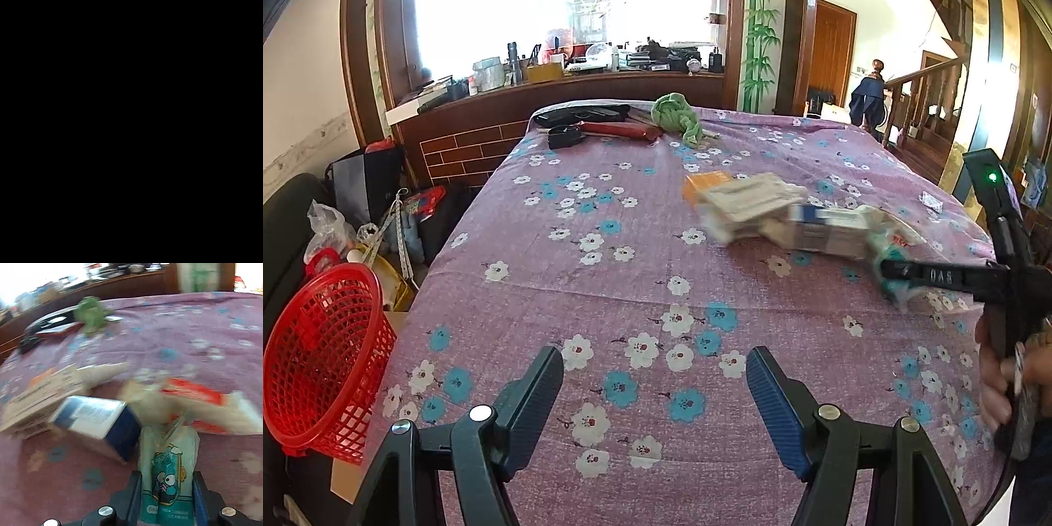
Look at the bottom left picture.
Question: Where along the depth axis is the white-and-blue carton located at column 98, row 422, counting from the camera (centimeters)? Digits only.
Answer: 13.3

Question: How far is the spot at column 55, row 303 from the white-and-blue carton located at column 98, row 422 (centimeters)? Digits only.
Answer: 84.2

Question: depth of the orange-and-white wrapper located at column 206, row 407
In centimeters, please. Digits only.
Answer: 13.2

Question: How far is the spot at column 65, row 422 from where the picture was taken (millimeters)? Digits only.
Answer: 153

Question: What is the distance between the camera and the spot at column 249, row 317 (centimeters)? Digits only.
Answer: 32.7

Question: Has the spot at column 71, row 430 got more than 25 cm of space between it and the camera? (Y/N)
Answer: N

